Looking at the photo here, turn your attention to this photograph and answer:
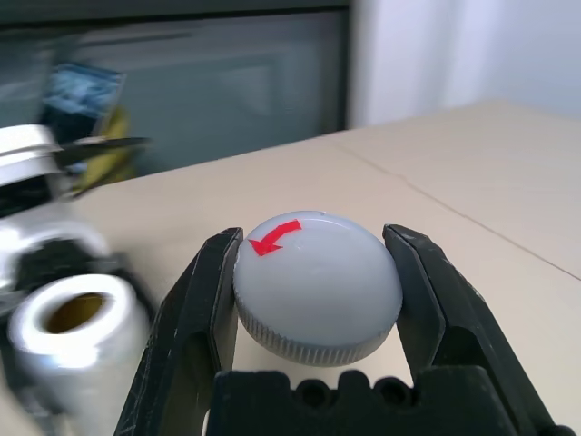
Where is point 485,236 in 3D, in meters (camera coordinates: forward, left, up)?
(0.484, -0.270, -0.026)

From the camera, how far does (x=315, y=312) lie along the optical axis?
10.2cm

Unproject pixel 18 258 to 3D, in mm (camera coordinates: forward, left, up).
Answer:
(218, 164, -25)

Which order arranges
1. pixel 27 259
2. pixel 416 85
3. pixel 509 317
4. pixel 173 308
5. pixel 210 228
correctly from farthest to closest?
1. pixel 416 85
2. pixel 210 228
3. pixel 509 317
4. pixel 27 259
5. pixel 173 308

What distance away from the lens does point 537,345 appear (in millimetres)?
332

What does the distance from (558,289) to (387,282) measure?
397 mm

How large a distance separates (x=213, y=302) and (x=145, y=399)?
1.02 inches

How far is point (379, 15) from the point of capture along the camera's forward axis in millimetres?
1380

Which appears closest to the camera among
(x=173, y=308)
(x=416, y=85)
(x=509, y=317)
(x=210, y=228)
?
(x=173, y=308)

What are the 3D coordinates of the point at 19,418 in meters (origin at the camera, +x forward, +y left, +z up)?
(0.303, 0.227, -0.171)

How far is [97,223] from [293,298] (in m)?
0.563

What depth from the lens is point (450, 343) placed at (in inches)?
3.16

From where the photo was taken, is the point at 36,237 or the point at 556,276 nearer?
the point at 36,237

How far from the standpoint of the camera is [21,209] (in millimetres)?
218

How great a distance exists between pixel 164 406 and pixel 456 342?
6.2 centimetres

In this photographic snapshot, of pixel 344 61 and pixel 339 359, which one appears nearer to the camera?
pixel 339 359

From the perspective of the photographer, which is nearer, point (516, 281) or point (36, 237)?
point (36, 237)

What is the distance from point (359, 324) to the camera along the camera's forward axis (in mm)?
101

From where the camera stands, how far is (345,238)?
12.0 centimetres

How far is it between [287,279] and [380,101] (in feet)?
5.253

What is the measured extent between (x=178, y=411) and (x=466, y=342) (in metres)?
0.062

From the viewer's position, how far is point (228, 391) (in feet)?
0.198

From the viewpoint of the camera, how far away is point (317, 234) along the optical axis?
0.393 ft
